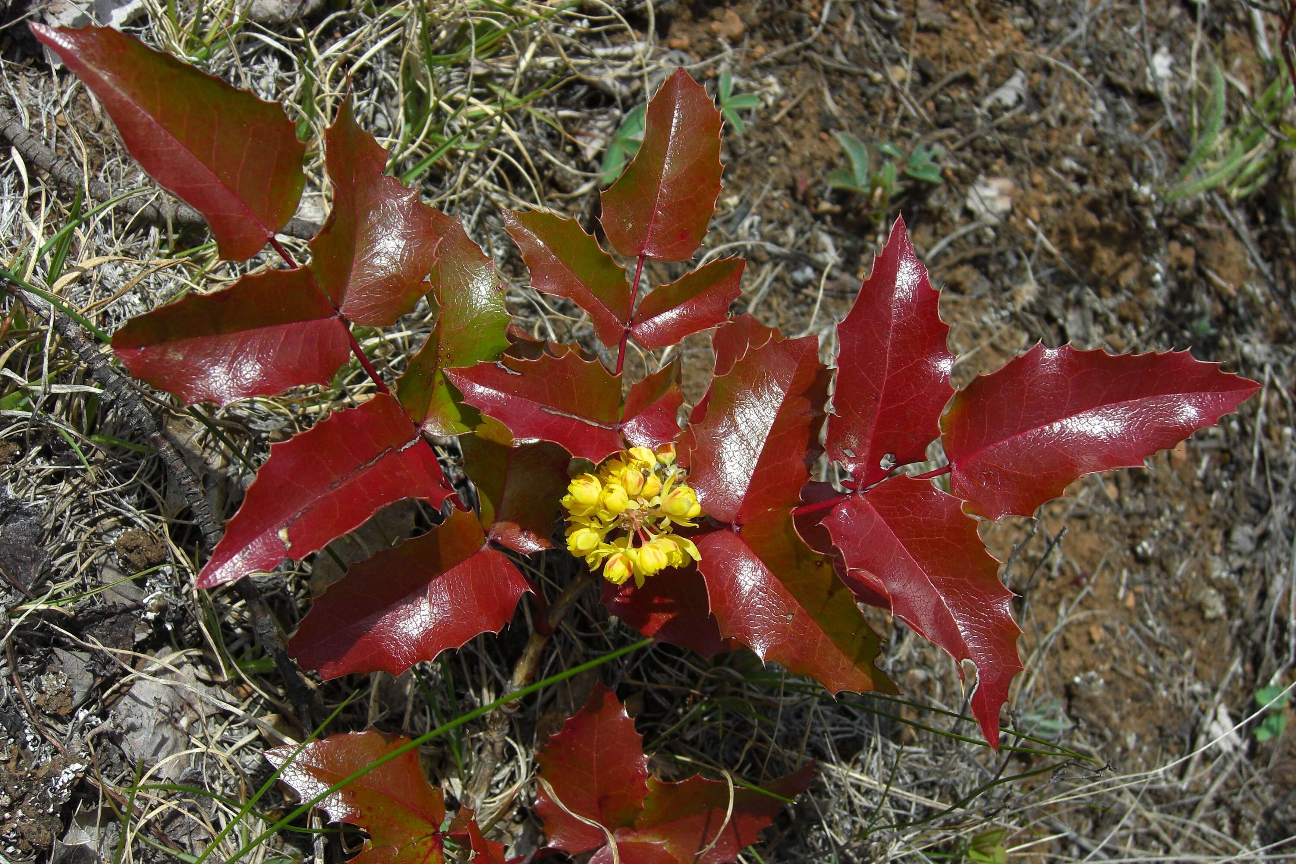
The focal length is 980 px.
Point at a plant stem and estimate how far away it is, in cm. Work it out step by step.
Location: (521, 684)
Opposite edges: (467, 801), (581, 568)
Size in the image = √((581 − 467)² + (801 − 568)²) = 259 px
True size ≈ 5.8 cm
Distance from the camera = focal length × true size ÷ size in the image = 980 × 5.8 ÷ 259 = 21.9 cm
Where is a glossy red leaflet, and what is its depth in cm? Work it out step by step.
Location: (1076, 420)
Opposite edges: (949, 456), (1257, 383)
Size in the image = √((1257 − 949)² + (456 − 383)²) = 317 px
True size ≈ 6.0 cm
Distance from the camera = focal length × true size ÷ size in the image = 980 × 6.0 ÷ 317 = 18.5 cm
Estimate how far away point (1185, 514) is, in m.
0.31
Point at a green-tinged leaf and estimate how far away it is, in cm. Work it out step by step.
Location: (193, 135)
Opposite edges: (32, 24), (292, 215)
Size in the image = √((292 − 32)² + (215 − 24)²) = 323 px
True size ≈ 5.4 cm
Distance from the camera = focal length × true size ÷ size in the image = 980 × 5.4 ÷ 323 = 16.4 cm
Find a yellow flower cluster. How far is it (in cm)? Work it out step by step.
Location: (631, 514)
Opposite edges: (586, 562), (679, 468)
Size in the image = √((679 − 586)² + (562 − 468)²) = 132 px
True size ≈ 2.4 cm
Distance from the camera = focal length × true size ÷ size in the image = 980 × 2.4 ÷ 132 = 17.8 cm
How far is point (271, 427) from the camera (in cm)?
23.3
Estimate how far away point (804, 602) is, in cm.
17.9
